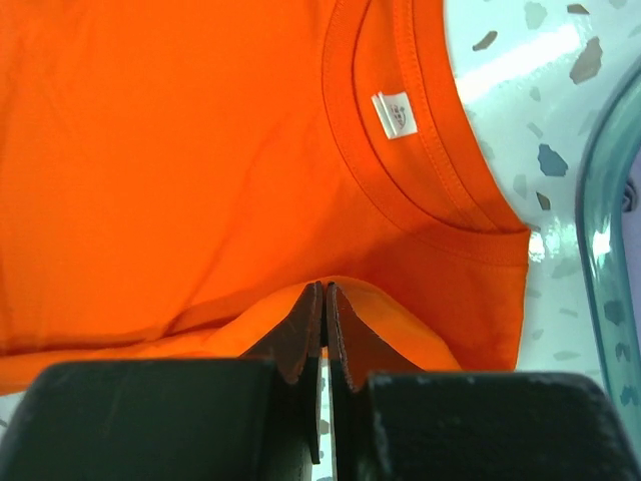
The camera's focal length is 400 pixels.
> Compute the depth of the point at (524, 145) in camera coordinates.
22.8cm
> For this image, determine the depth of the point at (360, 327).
10.1cm
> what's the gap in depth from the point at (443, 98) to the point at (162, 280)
11.3cm
